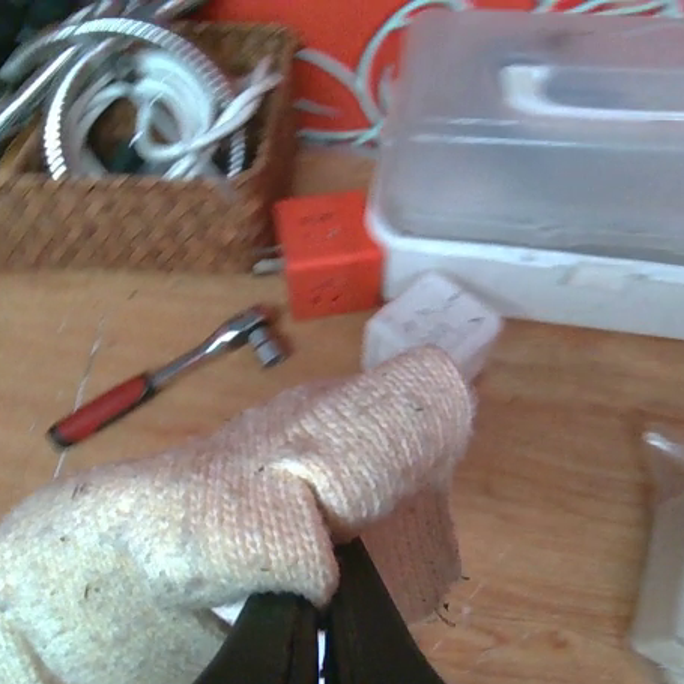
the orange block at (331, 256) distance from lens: 34.9 cm.
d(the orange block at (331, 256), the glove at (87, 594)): 28.4 cm.
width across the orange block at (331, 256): 5.7 cm.
